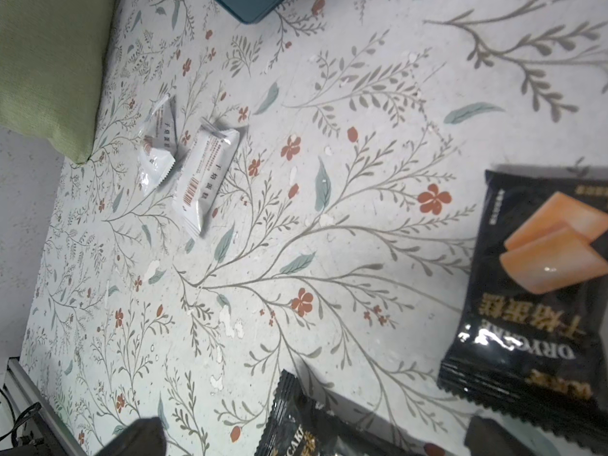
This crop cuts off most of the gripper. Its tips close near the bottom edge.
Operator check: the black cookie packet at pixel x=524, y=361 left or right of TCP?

Right.

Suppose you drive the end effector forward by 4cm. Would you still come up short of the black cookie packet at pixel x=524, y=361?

No.

